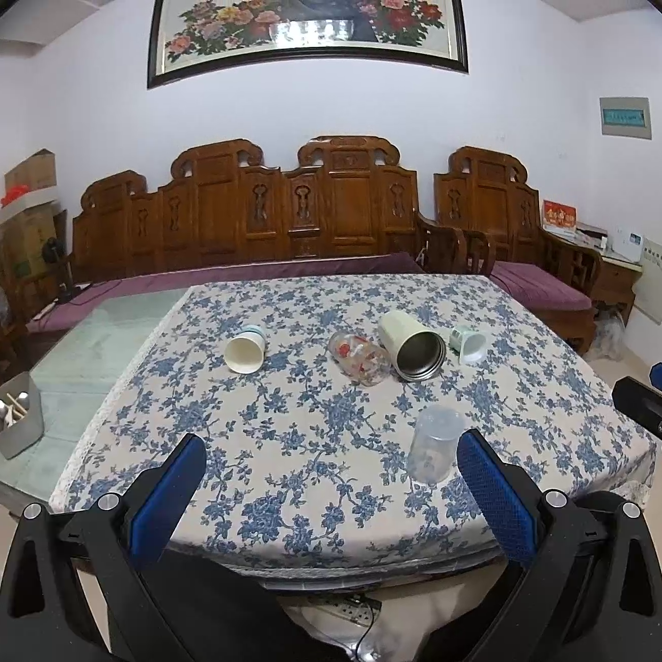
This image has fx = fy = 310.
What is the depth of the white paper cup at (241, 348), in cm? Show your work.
Physical size: about 7.1 cm
Edge pixels: (225, 345), (265, 353)
Apparent size = sqrt((265 - 225)^2 + (353 - 345)^2) = 41 px
Distance from the camera = focal length * physical size / apparent size = 310 * 7.1 / 41 = 53.7 cm
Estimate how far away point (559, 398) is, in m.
0.441
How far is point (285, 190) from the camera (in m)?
1.434
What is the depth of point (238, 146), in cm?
132.6
